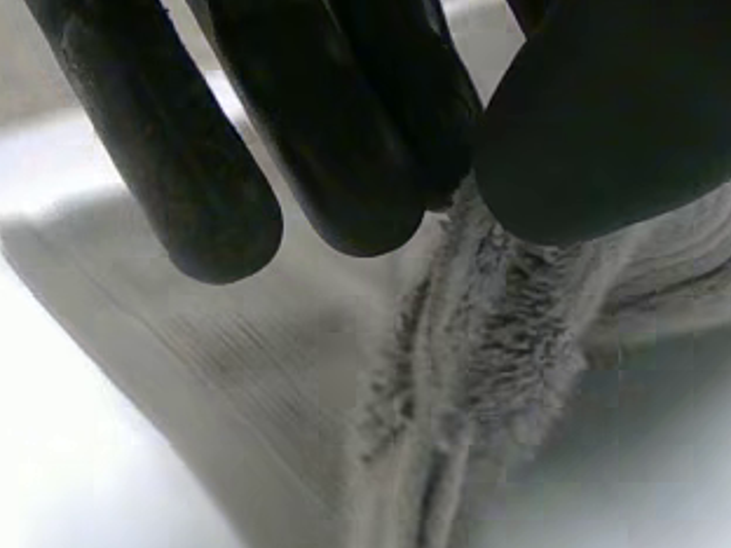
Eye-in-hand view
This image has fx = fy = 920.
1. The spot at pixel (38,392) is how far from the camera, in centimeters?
31.1 cm
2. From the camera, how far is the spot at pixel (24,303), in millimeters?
378 mm
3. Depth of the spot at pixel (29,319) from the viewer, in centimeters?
36.3 cm
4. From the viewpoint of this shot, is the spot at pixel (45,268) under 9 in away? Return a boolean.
False
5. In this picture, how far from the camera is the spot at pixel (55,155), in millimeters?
564 mm
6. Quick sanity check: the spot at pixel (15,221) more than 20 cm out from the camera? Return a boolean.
True
